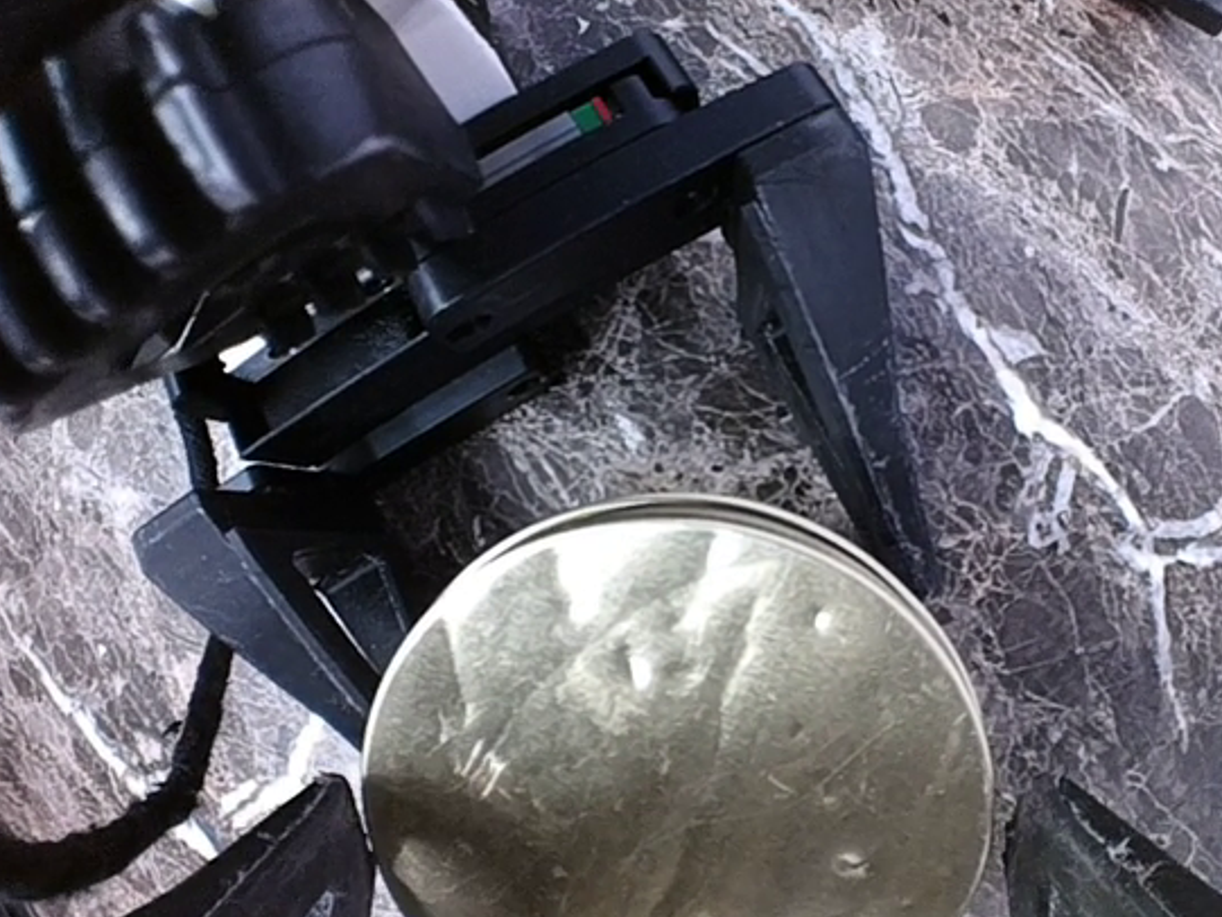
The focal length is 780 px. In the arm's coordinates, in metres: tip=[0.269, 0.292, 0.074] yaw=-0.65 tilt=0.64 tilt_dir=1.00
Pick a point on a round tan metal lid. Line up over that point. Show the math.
Round tan metal lid: at (674, 741)
Where the gripper would land: (688, 830)
Gap right in the image ≈ -0.001 m
Gap up in the image ≈ 0.014 m
Image right, in the arm's axes = (cos(yaw), sin(yaw)) = (cos(-0.65), sin(-0.65)) = (0.796, -0.605)
Image up, in the arm's axes = (-sin(yaw), cos(yaw)) = (0.605, 0.796)
Move = gap right · image right + gap up · image up = -0.001 · (0.796, -0.605) + 0.014 · (0.605, 0.796) = (0.008, 0.012) m
Target = tip + move = (0.269, 0.292) + (0.008, 0.012) = (0.277, 0.304) m
Length of the move = √(0.008² + 0.012²) = 0.014 m
Lined up before moving (within 0.02 m)? 0.014 < 0.02, so yes
